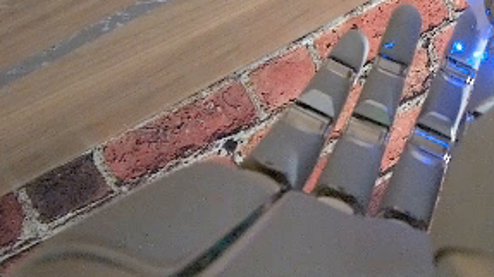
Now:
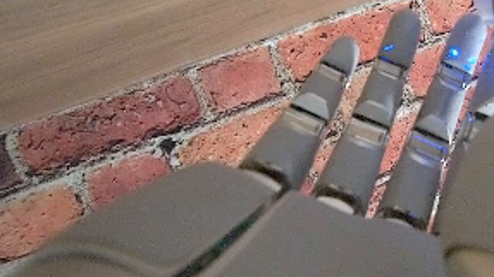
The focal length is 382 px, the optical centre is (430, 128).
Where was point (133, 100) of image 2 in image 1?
[196, 109]
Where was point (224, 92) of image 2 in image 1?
[273, 91]
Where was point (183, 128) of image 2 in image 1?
[242, 128]
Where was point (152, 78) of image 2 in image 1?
[209, 86]
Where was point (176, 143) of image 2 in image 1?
[238, 142]
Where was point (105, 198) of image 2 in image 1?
hidden
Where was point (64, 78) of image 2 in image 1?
[139, 96]
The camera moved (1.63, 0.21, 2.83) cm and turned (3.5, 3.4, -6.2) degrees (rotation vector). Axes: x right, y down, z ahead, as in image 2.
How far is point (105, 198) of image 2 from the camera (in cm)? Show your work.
Same point in image 1: hidden, so can't triangulate
Estimated depth ≈ 44.6 cm
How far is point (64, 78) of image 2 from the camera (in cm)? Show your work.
Same point in image 1: (139, 96)
Lens distortion: small
Corrected for the turn = (139, 96) rotated by (-3.5, -3.4, 6.2) degrees = (108, 85)
Disparity in x = 108 − 64 = 44 px
Pixels from centre = 108 − 430 = -322 px
Depth = (focal length × move right − pixels from centre × move ahead) / disparity = (382 × 1.63 − (-322) × 2.83) / 44 = (622.66 − (-911.26)) / 44 = 1533.92 / 44 = 34.9 cm
